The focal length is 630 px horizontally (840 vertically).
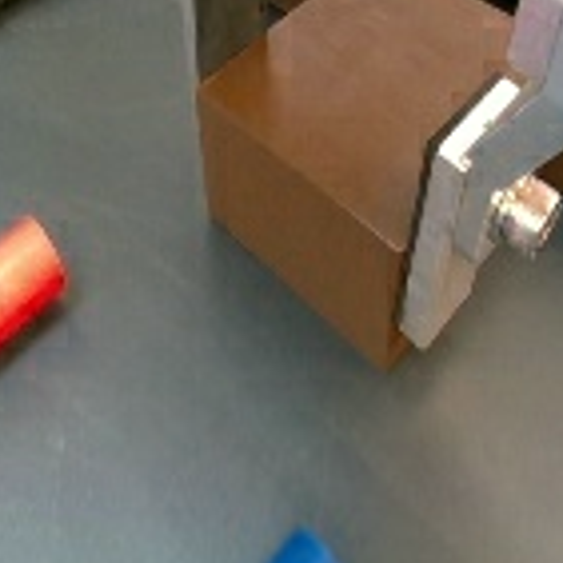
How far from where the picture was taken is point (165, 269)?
160 mm

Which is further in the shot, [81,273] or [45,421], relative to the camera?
[81,273]

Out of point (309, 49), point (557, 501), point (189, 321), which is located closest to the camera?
point (557, 501)

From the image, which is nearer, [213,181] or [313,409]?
[313,409]

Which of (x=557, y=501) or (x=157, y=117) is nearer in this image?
(x=557, y=501)

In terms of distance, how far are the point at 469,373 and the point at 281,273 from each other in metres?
0.049

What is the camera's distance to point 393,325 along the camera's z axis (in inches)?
5.71

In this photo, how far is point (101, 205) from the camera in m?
0.174

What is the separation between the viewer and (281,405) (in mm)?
138

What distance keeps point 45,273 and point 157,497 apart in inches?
1.86

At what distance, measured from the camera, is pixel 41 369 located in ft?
0.473

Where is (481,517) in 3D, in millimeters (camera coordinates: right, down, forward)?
(40, 35, 123)

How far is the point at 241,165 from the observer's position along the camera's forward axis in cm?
16.8

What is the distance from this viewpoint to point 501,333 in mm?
147

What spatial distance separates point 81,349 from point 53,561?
4.0 cm

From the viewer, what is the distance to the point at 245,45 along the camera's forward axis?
17.8 cm

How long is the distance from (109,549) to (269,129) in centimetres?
8.4

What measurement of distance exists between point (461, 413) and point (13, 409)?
9.9 centimetres

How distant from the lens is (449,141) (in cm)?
12.0

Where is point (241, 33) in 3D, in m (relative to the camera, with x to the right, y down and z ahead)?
(-0.011, -0.051, 0.175)

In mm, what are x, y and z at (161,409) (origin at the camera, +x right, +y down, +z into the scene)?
(-27, 21, 138)

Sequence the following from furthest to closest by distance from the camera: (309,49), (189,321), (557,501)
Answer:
(309,49), (189,321), (557,501)

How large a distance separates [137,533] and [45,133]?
0.108m
